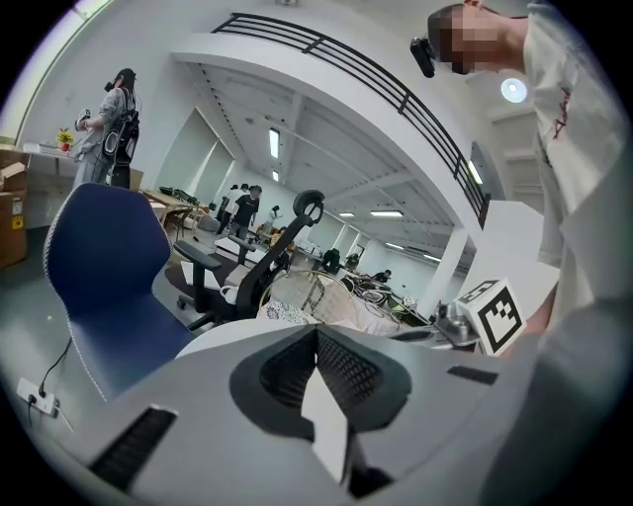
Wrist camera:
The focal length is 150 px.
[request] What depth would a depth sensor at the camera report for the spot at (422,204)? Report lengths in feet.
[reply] 8.9
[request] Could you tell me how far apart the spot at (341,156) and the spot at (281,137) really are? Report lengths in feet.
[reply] 4.6
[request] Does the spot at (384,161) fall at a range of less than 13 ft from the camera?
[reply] Yep.
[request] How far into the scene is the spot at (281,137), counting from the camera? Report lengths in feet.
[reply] 8.9
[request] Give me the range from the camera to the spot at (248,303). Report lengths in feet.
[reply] 2.2
